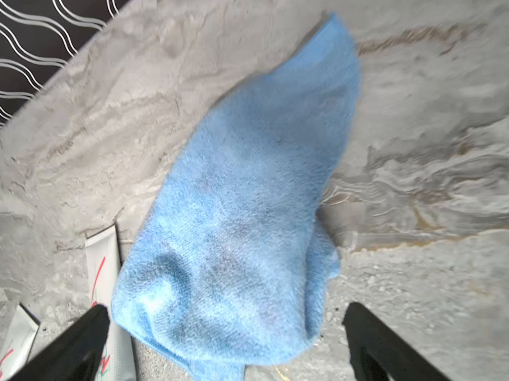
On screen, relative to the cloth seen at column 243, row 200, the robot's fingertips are lower.
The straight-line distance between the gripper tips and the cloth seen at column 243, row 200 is 9.4 centimeters.
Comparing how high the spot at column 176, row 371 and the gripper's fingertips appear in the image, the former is lower.
